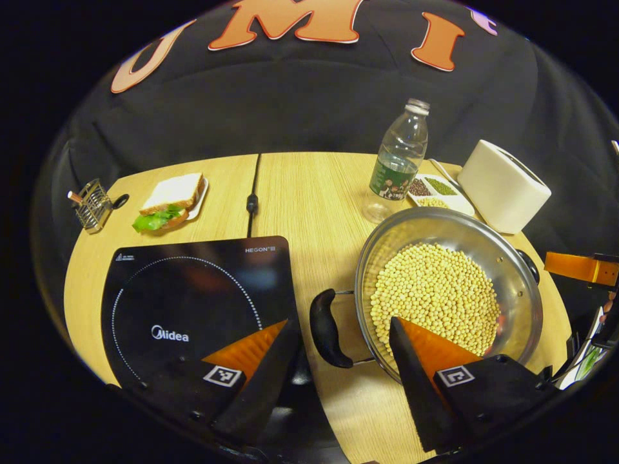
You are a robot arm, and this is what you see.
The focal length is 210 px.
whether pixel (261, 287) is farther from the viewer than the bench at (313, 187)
No.
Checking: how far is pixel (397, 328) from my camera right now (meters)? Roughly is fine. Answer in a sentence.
Pixel (397, 328) has a depth from the camera of 0.12 meters.
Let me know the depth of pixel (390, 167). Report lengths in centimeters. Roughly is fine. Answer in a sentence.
The estimated depth of pixel (390, 167) from the camera is 24 centimeters.
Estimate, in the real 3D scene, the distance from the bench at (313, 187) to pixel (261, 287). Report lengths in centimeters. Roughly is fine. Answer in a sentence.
The straight-line distance between the bench at (313, 187) and pixel (261, 287) is 25 centimeters.
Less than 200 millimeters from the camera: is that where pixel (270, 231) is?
No.
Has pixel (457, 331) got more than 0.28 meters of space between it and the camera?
No.
